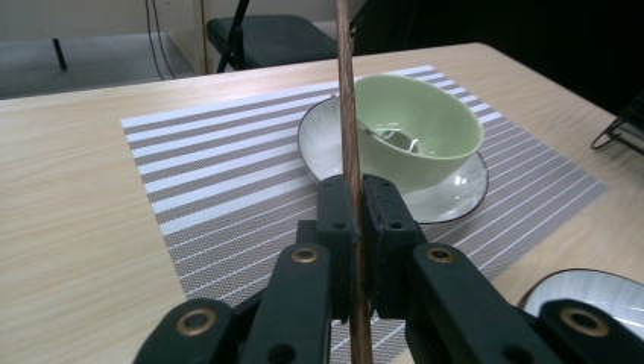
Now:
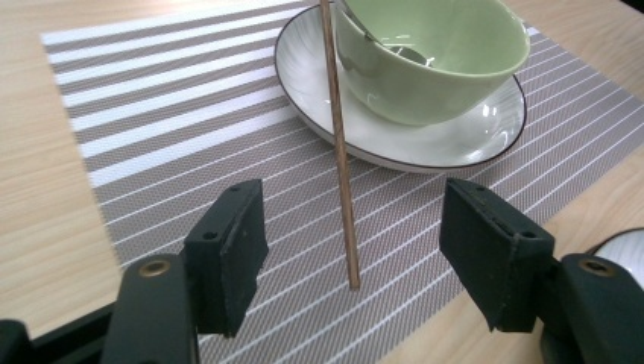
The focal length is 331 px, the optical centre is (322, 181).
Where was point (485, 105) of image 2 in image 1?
[457, 176]
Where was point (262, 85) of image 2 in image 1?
[288, 158]
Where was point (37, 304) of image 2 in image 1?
[129, 319]
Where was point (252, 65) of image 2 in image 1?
[280, 142]
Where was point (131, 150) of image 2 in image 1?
[190, 208]
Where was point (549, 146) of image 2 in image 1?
[511, 207]
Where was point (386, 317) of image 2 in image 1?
[385, 337]
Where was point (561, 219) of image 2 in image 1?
[521, 265]
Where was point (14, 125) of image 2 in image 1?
[105, 187]
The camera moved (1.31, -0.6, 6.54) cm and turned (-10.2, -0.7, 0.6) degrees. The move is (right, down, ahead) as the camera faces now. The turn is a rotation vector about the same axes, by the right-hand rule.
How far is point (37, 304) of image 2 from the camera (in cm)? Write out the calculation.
In image 1: (129, 319)
Lens distortion: small
With the camera's turn undone = (129, 319) rotated by (10.2, 0.7, -0.6) degrees = (146, 255)
Disparity in x = 146 - 37 = 109 px
Pixels from centre = 146 - 322 = -176 px
Depth = (focal length * move right - pixels from centre * move ahead) / disparity = (331 * 1.31 - (-176) * 6.54) / 109 = (433.61 - (-1151.04)) / 109 = 1584.65 / 109 = 14.5 cm
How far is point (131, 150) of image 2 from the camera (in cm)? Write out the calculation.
In image 1: (190, 208)
Lens distortion: small
With the camera's turn undone = (190, 208) rotated by (10.2, 0.7, -0.6) degrees = (195, 150)
Disparity in x = 195 - 131 = 64 px
Pixels from centre = 195 - 322 = -127 px
Depth = (focal length * move right - pixels from centre * move ahead) / disparity = (331 * 1.31 - (-127) * 6.54) / 64 = (433.61 - (-830.58)) / 64 = 1264.19 / 64 = 19.8 cm
